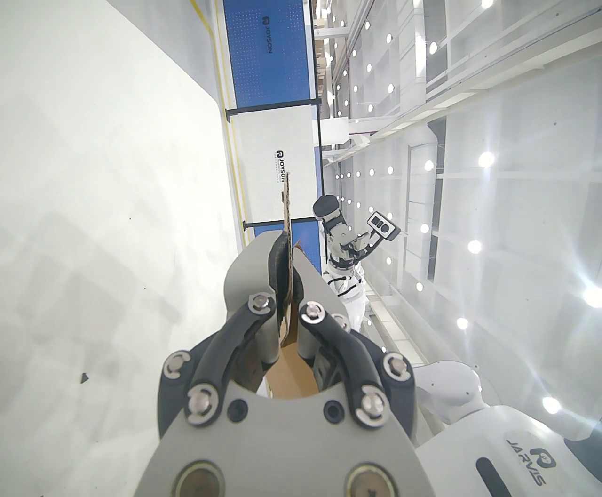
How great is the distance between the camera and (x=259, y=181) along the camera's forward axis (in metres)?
2.93

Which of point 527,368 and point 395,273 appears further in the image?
point 395,273

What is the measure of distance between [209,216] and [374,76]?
23.753 feet

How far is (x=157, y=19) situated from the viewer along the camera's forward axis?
1295mm

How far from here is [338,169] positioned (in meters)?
7.84

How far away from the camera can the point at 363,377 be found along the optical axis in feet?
0.21

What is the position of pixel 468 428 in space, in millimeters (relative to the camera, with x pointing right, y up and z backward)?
(317, -306, -362)

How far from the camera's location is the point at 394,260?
259.37 inches

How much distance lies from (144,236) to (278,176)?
2.81 metres

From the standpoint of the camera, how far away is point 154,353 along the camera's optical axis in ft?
0.87

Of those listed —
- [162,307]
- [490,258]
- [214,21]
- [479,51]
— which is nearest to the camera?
[162,307]

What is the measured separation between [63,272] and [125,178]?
0.390 feet

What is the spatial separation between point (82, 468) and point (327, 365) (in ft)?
0.77

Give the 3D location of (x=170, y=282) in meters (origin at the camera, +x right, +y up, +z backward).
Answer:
(-0.162, -0.040, -0.308)

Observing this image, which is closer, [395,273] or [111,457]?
[111,457]

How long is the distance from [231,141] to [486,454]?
318.7 cm

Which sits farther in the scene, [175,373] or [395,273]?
[395,273]

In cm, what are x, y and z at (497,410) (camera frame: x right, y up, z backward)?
(38.8, -29.1, -37.7)

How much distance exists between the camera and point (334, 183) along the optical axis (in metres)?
7.97

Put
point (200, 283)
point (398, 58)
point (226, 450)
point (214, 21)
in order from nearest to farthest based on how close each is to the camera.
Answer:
point (226, 450), point (200, 283), point (214, 21), point (398, 58)

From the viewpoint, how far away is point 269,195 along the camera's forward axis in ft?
9.75

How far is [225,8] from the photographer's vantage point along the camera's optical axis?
2357 millimetres

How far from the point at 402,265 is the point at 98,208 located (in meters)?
6.98
